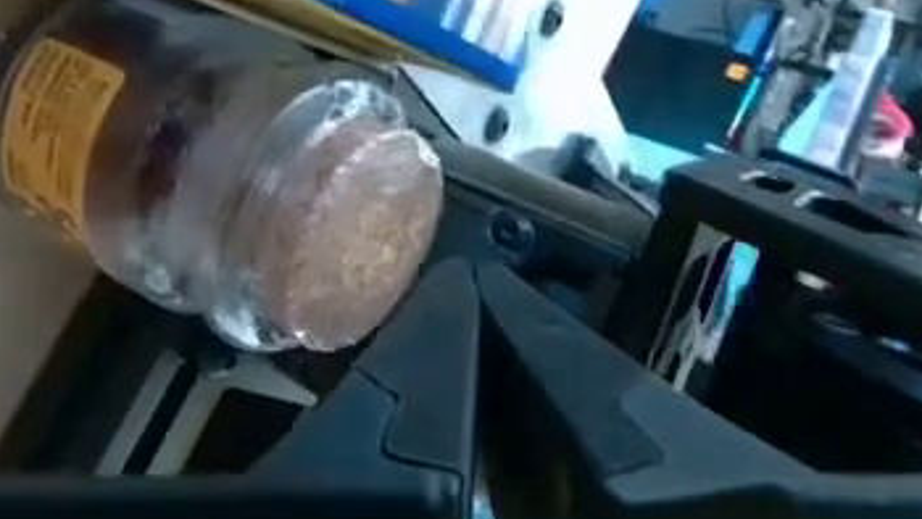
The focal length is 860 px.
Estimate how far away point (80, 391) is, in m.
0.150
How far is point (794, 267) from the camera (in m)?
0.102
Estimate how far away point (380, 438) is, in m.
0.063
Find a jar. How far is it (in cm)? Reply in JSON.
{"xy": [214, 156], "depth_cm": 10.0}
